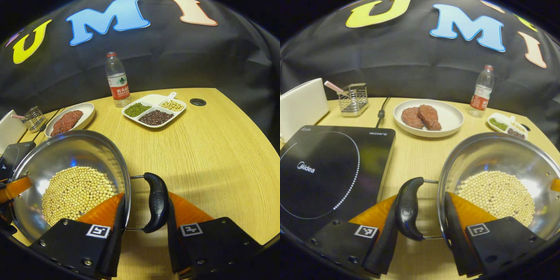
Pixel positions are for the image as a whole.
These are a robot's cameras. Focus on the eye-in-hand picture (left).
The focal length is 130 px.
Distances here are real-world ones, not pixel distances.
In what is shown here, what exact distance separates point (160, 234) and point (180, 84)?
54.2 centimetres

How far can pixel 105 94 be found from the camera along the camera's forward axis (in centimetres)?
51.0

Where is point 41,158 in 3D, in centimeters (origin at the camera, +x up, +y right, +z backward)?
(-4.4, -21.7, -20.7)

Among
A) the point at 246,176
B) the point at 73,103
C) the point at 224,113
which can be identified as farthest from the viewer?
the point at 73,103

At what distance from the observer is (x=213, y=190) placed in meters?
0.157

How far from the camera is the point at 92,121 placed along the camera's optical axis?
1.249ft

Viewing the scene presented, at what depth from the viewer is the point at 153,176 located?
136mm

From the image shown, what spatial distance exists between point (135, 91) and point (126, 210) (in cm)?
49.3

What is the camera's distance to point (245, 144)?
0.667 ft

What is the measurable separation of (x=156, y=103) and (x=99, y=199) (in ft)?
1.062

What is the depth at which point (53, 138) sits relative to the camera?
21.8cm

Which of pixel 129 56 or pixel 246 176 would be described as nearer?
pixel 246 176

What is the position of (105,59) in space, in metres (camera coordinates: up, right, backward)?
(0.367, -0.138, -0.387)

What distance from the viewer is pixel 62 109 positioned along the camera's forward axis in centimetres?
51.4

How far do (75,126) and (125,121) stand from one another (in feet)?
0.467

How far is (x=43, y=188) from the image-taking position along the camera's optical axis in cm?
18.7

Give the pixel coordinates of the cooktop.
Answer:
(9,157)

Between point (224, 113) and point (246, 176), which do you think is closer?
point (246, 176)
